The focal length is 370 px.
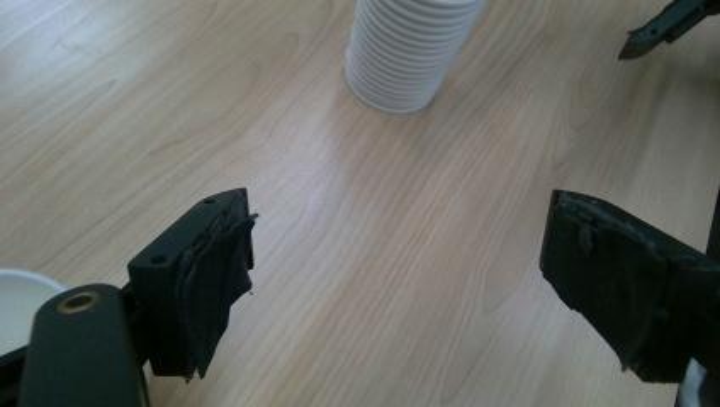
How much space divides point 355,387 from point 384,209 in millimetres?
106

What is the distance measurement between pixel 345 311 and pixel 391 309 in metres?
0.027

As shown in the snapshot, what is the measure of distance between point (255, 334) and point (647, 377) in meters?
0.175

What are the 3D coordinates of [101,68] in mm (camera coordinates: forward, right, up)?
(243, -173, 90)

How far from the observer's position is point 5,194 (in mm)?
204

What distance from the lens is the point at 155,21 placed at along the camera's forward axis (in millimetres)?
266

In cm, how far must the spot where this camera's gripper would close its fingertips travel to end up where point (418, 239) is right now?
13.0

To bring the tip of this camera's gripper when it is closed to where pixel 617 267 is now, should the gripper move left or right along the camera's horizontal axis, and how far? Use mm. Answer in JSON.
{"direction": "right", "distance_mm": 41}

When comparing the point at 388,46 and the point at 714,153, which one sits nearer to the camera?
the point at 388,46

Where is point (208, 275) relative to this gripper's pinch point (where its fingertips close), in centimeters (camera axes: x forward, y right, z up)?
(-3.8, -4.0, -1.2)

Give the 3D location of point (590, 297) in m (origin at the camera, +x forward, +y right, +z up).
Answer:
(0.080, 0.050, -0.020)

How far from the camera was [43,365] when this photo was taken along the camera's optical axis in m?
0.050

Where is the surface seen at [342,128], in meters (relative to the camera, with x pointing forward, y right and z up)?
(0.259, -0.013, 0.053)

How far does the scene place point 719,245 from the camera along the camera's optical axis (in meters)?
0.286

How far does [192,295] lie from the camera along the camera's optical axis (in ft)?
0.223

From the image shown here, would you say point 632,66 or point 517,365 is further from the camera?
point 632,66

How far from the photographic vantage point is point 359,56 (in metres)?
0.244

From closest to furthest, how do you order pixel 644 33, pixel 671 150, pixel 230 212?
pixel 230 212
pixel 644 33
pixel 671 150

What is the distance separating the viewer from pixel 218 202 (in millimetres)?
87

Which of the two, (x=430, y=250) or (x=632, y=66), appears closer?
(x=430, y=250)

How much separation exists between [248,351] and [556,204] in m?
0.170

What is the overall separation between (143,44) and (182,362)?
0.264 meters

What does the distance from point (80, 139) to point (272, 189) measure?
0.392ft

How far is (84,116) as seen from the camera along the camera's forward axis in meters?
0.229

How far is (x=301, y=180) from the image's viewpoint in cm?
23.8

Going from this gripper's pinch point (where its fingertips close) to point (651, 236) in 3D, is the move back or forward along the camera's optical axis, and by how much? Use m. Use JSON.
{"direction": "back", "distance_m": 0.043}

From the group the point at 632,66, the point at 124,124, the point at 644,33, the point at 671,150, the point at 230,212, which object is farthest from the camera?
the point at 632,66
